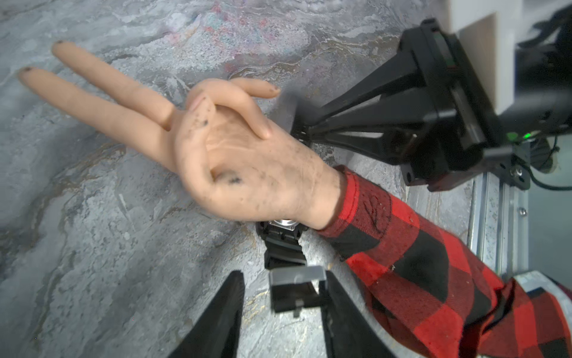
Operator: Estimate how much forward motion is left before the fingertips draw even with the watch at 283,235.
(A) 27 millimetres
(B) 42 millimetres
Robot: B
Operator: How far should I advance the hand so its fingertips are level with the red-and-black checked sleeve at 418,247?
(A) 24 millimetres
(B) 48 millimetres
Robot: B
Operator: how far is the watch at 283,235 off the gripper centerline, left or right?
Robot: right 1 millimetre
Operator: Left/right offset of the red-and-black checked sleeve at 418,247 with respect to the end effector?
(A) left 103 millimetres
(B) right 103 millimetres
Robot: B
